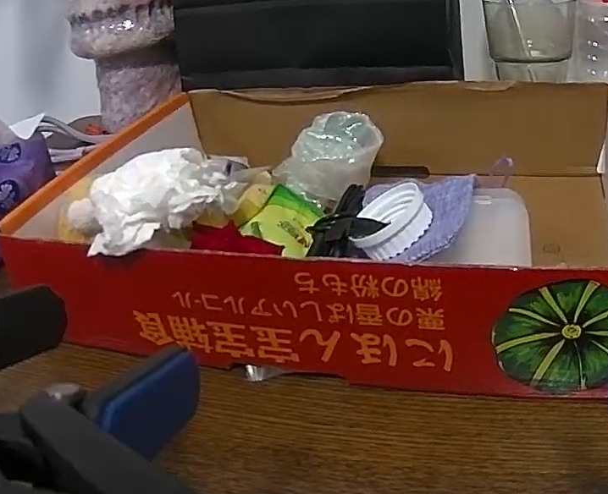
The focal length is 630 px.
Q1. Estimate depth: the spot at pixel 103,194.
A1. Close to 28.5 cm.

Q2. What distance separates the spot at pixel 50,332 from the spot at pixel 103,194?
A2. Approximately 12.6 cm.

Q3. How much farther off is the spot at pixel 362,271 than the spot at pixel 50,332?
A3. 6.3 cm.

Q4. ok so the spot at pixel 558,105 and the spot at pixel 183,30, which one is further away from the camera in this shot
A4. Probably the spot at pixel 183,30.

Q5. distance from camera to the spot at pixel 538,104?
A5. 38.8 cm.

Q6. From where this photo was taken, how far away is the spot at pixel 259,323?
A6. Roughly 26.7 cm.

